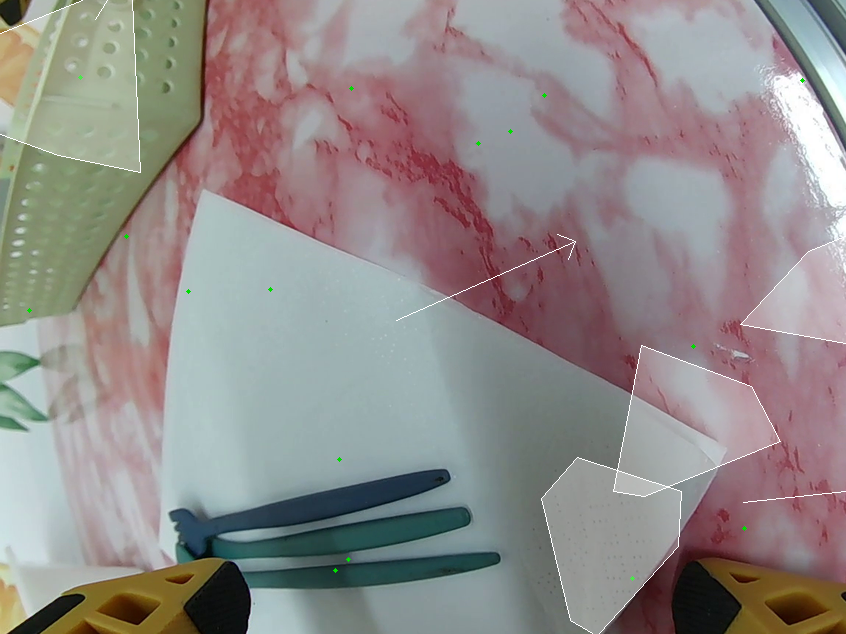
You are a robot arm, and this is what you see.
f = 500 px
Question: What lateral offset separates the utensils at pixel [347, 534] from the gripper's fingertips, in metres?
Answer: left by 0.026

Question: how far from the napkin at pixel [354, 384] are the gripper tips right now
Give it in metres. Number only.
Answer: 0.062

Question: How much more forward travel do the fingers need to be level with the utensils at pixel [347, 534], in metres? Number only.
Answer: 0.038

